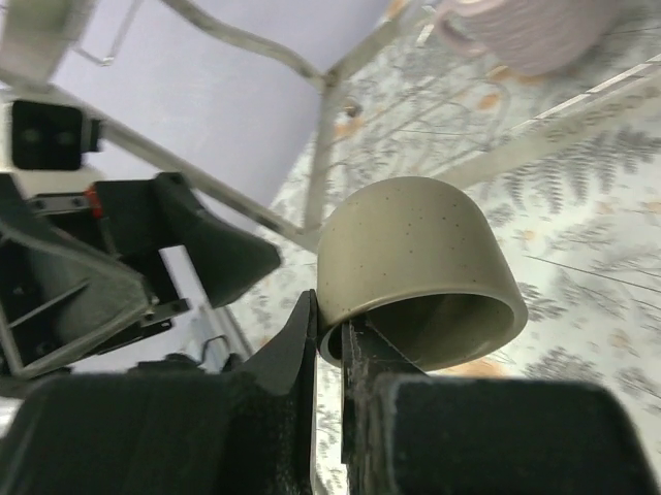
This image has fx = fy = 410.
The direct distance between the surface at [621, 185] and the surface at [529, 371] works out to 0.155 m.
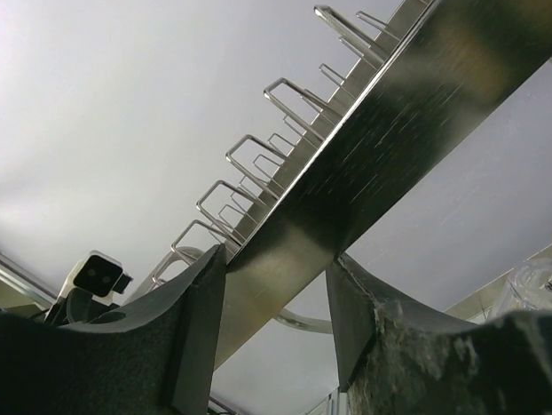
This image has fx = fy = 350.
The direct distance between the surface at [31, 202] and the surface at [74, 283] works out to 0.418 m.
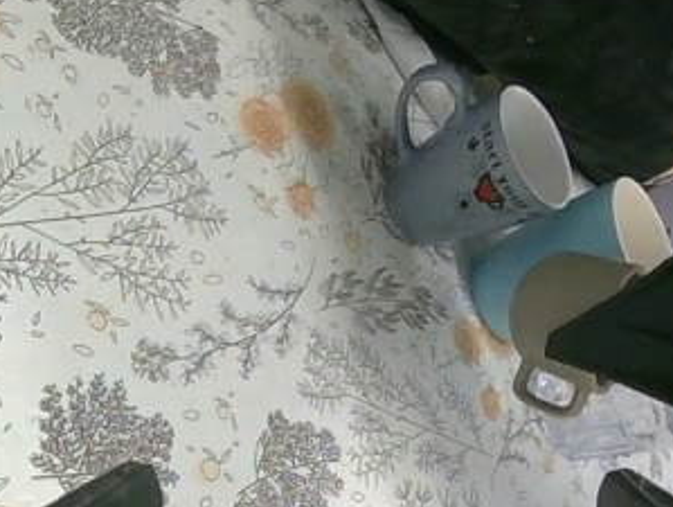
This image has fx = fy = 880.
The direct distance between the surface at [124, 357] and the surface at [550, 197] works out to 0.248 m.
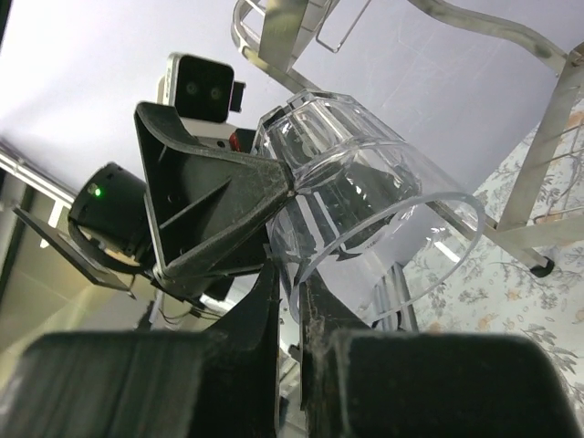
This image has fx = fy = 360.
The direct distance between the surface at [506, 262] and the surface at [538, 316] works out to 0.100 m.
